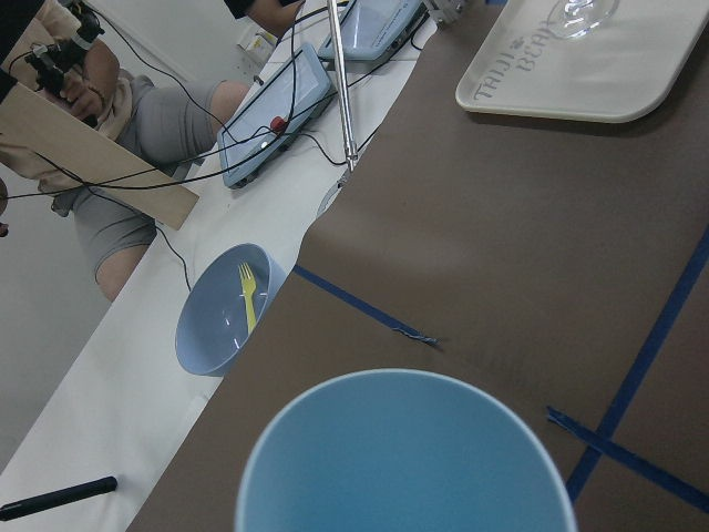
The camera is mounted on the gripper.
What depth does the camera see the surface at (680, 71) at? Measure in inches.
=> Approximately 16.2 inches.
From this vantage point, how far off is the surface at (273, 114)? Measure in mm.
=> Approximately 1026 millimetres.
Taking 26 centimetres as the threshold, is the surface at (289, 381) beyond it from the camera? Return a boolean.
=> True
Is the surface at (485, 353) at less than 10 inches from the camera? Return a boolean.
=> False
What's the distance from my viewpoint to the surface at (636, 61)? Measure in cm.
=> Approximately 44.5 centimetres.
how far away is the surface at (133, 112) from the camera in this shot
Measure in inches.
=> Approximately 54.4 inches.
